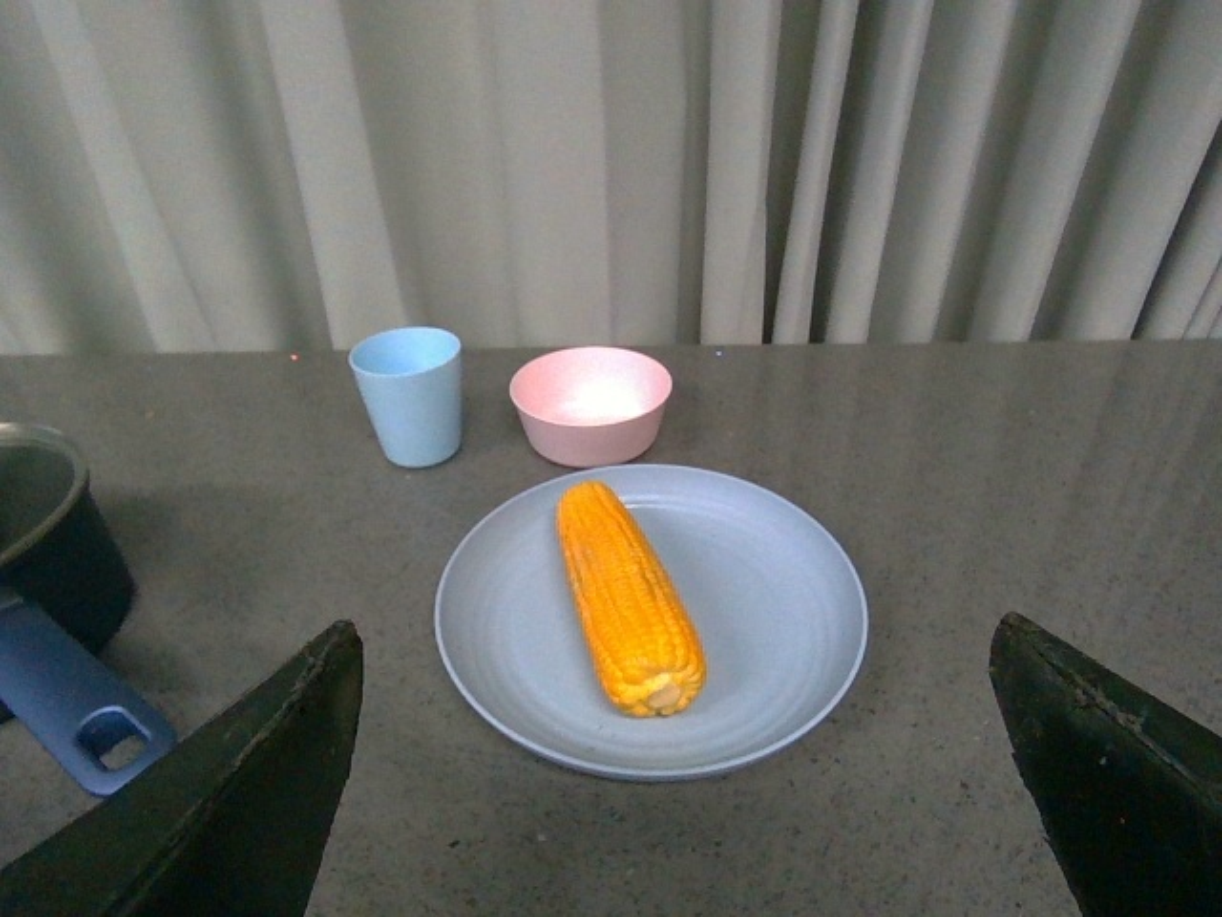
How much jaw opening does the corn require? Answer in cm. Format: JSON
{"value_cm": 4.9}

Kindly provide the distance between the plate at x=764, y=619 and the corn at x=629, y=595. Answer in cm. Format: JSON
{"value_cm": 8.9}

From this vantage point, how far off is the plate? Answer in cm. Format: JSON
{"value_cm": 41.6}

